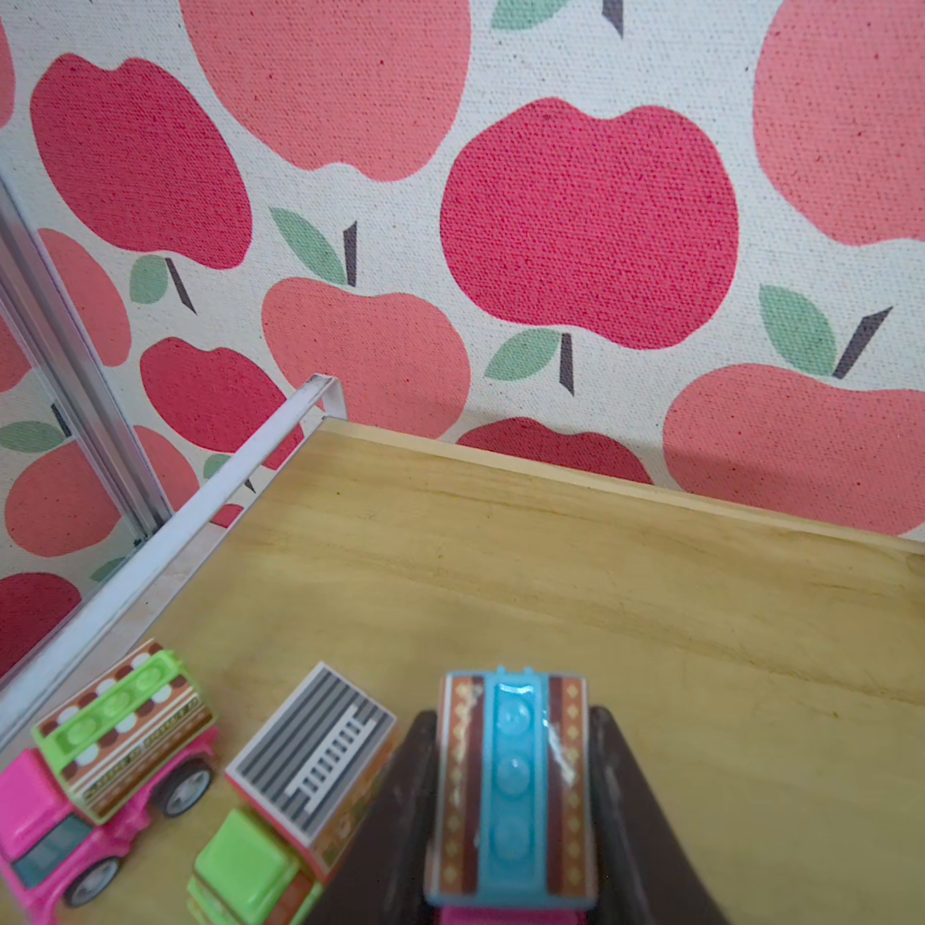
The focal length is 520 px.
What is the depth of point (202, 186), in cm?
38.4
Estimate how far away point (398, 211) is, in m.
0.353
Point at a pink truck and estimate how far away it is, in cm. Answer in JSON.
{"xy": [125, 743], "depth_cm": 12.0}
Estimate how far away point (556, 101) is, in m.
0.290
